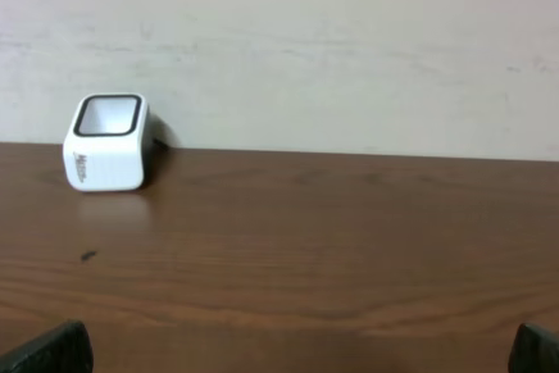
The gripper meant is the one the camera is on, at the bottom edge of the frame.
Q1. Determine the axial distance between the fingertips and the scanner. I need it in cm. Format: JSON
A1. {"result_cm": 38.7}

Q2. What side-to-side motion aligns the claw with the scanner in cm? Format: JSON Positive means right.
A2. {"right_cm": -21.5}

